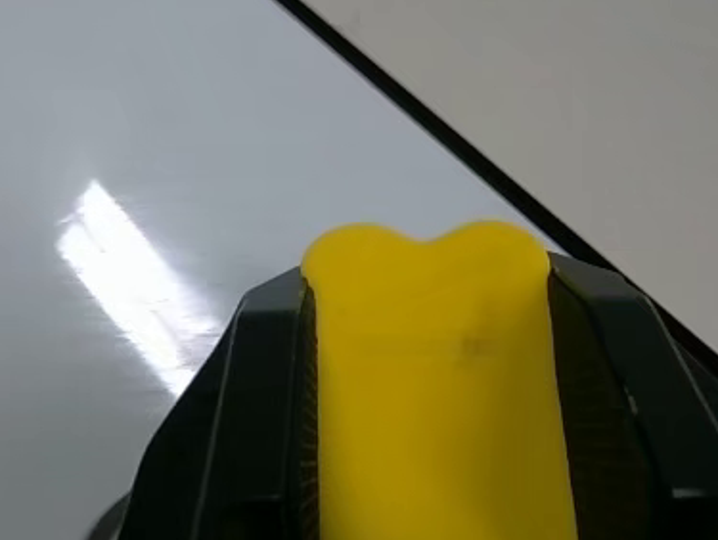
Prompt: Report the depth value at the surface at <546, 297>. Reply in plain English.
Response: About 95 mm.

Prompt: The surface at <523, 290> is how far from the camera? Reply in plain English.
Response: Maybe 95 mm.

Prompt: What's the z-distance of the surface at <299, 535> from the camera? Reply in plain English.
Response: Depth: 63 mm.

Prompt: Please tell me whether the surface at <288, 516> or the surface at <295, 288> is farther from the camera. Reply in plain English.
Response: the surface at <295, 288>

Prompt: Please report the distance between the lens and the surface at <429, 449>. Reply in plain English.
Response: Approximately 86 mm.

